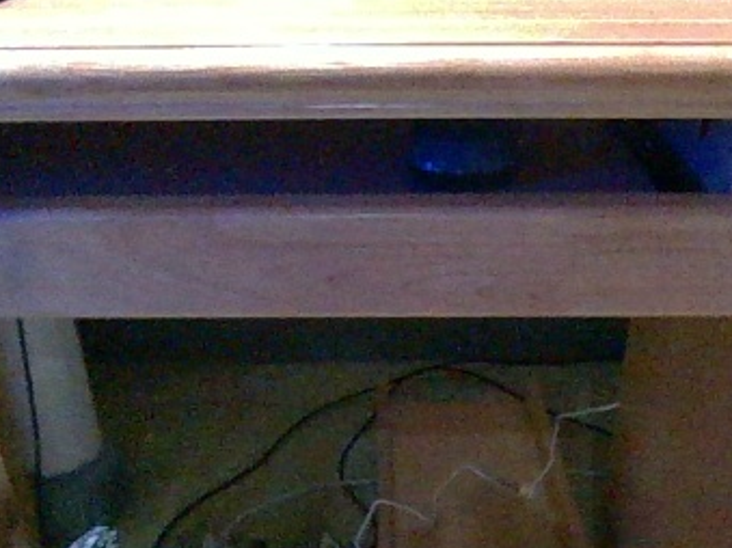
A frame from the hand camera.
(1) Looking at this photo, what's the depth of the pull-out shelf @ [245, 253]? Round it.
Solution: ~14 in
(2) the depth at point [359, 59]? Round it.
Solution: ~13 in
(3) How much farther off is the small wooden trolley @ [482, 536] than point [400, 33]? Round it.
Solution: ~26 in
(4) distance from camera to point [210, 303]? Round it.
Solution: ~14 in
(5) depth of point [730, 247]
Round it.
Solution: ~13 in
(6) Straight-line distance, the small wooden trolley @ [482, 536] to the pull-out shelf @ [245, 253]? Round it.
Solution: ~31 in
